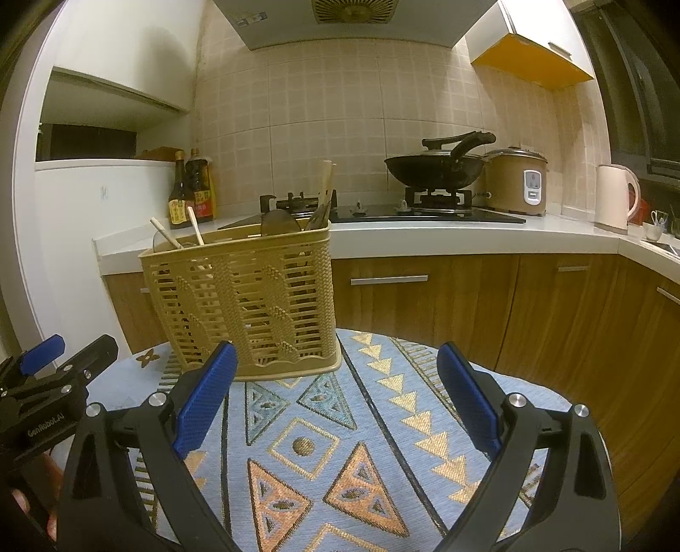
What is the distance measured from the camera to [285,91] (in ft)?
2.783

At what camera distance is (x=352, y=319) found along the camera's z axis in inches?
19.89

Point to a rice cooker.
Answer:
[516, 182]

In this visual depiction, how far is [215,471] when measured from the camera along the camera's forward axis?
0.472 ft

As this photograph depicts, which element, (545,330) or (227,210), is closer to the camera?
(545,330)

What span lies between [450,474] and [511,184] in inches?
37.04

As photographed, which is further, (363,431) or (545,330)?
(545,330)

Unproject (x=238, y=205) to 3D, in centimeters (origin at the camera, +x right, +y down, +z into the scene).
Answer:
(-41.3, -29.5, 100.1)

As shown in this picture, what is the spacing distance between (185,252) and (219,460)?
17.7 cm

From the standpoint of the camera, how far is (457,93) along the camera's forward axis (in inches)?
32.87

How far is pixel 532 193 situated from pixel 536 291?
0.449 metres

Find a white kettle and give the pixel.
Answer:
[613,199]

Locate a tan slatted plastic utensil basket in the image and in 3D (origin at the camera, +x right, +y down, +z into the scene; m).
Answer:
(251, 306), at (-0.077, 0.026, 0.222)

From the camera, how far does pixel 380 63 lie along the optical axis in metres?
0.804

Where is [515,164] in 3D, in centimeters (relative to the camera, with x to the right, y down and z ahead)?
(62.5, -39.6, 70.4)

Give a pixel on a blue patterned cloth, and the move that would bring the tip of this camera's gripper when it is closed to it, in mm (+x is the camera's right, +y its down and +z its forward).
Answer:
[322, 450], offset (-13, 98, 42)

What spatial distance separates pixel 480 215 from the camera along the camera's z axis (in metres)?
0.578

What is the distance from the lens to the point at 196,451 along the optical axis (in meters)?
0.160

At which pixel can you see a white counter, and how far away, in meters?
(467, 237), 0.440 meters

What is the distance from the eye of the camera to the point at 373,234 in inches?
17.32

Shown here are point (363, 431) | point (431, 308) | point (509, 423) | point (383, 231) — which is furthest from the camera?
point (431, 308)

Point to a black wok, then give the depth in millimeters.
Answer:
(437, 166), 605 millimeters

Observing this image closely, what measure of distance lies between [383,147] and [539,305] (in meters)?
0.786
